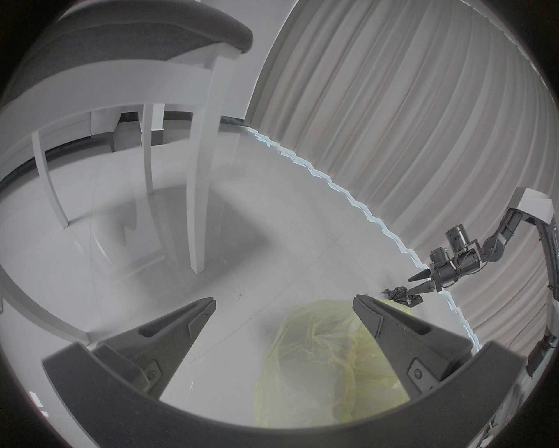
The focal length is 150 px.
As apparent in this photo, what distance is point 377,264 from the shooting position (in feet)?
2.253

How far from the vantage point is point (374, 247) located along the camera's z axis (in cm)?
79.9

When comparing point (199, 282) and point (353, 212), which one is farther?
point (353, 212)

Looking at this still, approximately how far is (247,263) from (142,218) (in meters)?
0.365

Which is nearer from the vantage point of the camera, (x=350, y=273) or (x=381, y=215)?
(x=350, y=273)

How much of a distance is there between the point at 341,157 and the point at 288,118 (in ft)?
2.269

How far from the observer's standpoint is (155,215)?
1.302 feet

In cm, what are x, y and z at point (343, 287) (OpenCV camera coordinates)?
(22.7, 22.4, 49.4)

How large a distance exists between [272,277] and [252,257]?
3.26 inches

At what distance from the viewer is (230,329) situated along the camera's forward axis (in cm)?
28.3

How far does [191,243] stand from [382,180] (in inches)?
51.23

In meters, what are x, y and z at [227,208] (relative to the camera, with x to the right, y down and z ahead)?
(-0.198, -0.062, 0.555)

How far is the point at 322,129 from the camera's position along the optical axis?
1.192 meters

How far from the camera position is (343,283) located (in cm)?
50.6

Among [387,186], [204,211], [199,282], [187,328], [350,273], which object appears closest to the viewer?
[187,328]

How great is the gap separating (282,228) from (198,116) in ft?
1.616

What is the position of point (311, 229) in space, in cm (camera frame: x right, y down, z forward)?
(14.5, 2.2, 66.8)

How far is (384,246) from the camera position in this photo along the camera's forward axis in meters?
0.867

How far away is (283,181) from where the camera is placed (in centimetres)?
92.3

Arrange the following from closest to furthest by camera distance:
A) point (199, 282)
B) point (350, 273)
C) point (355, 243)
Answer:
point (199, 282) → point (350, 273) → point (355, 243)

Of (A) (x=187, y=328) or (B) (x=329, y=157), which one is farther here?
(B) (x=329, y=157)

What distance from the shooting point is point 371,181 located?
1.048 m

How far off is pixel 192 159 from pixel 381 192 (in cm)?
128.8
